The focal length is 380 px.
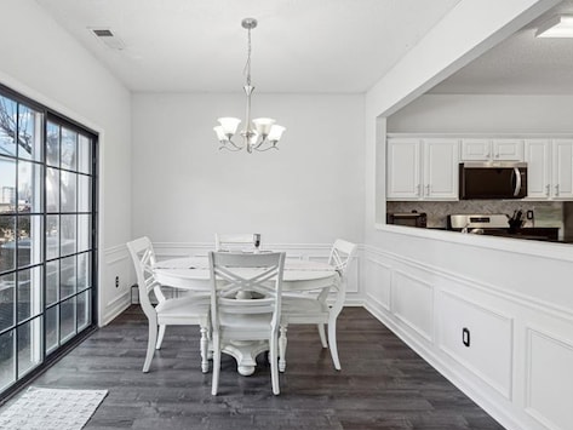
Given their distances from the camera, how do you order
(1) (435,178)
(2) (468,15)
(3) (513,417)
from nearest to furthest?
1. (3) (513,417)
2. (2) (468,15)
3. (1) (435,178)

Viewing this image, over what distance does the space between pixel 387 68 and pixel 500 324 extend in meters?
2.76

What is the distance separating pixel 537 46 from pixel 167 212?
13.4 feet

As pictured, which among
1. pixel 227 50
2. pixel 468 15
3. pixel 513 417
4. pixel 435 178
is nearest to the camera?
pixel 513 417

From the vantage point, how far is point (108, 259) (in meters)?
3.92

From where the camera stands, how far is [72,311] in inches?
128

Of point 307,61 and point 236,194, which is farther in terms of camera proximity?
point 236,194

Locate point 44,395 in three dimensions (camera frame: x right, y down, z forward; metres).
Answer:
(-1.57, 1.17, 2.33)

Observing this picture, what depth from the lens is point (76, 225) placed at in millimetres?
3361

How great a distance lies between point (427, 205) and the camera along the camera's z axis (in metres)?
5.07

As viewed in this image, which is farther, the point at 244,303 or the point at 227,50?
the point at 227,50

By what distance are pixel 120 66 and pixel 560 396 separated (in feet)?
13.9

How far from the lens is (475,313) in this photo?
2.58m

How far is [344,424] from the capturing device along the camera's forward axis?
2.21 m

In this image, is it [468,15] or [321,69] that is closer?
[468,15]

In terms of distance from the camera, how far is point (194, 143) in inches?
186

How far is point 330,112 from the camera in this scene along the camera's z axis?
4.90m

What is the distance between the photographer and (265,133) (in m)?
3.02

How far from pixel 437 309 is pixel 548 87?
3283 millimetres

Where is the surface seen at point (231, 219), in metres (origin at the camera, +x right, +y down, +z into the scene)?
(-0.70, 0.06, 4.79)

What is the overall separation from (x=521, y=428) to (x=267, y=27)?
308 cm

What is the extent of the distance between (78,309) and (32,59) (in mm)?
2147

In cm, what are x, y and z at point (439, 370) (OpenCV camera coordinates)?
(114, 117, 300)
